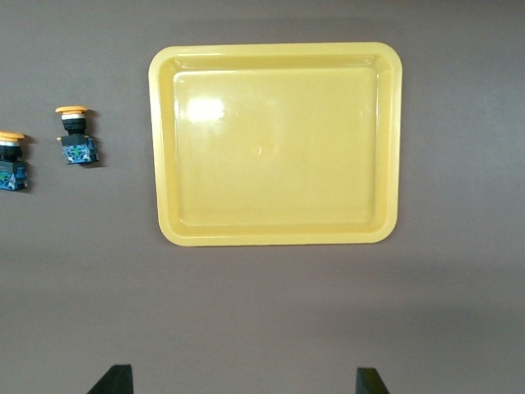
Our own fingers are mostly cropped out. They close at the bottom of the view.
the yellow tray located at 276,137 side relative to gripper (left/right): Right
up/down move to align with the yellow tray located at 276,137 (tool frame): Up by 16 cm
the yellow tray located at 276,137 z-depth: 54 cm
